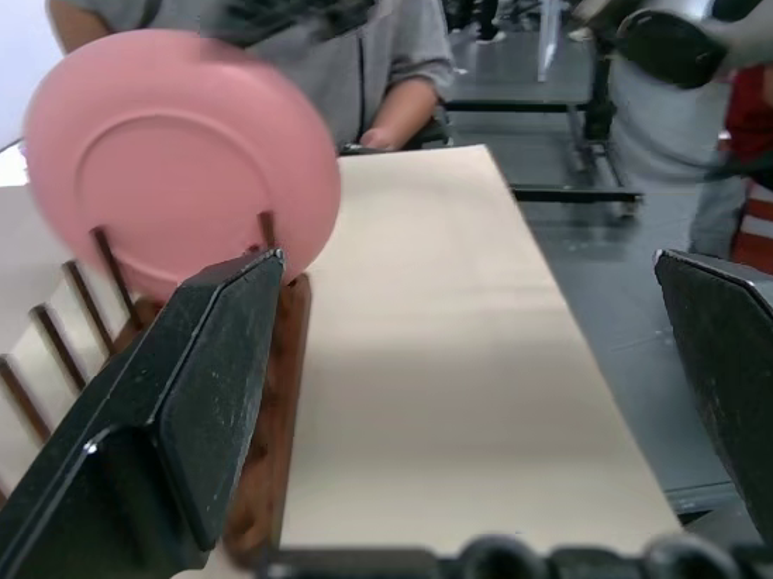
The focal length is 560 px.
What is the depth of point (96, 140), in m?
0.316
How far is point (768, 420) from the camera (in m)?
0.071
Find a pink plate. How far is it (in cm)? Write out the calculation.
Position in the image: (166, 135)
Opposite edges: (31, 181), (329, 139)
Size in the image = sqrt((329 - 31)**2 + (181 - 139)**2) = 301 px
Real size ~ 18.1 cm
Depth = focal length * real size / size in the image = 560 * 18.1 / 301 = 33.7 cm
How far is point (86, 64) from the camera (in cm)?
29.6
